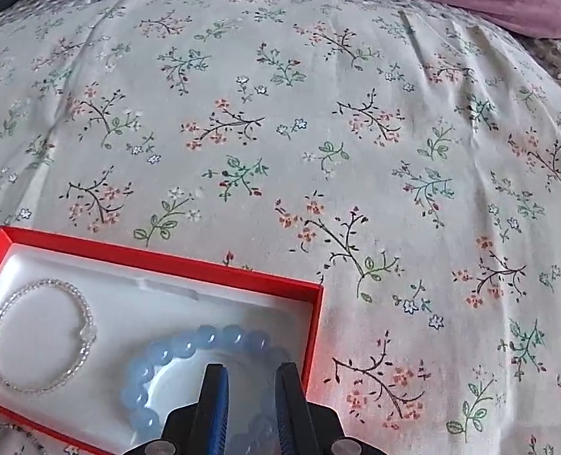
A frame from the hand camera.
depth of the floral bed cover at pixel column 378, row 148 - 28.1 cm.
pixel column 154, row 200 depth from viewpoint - 24.7 cm.
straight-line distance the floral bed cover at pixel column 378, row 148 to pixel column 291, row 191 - 8.1 cm.
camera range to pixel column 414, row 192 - 25.7 cm.
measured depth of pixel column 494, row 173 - 27.3 cm.
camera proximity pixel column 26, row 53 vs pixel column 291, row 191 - Pixel column 291, row 191.
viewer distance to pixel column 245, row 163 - 26.5 cm.
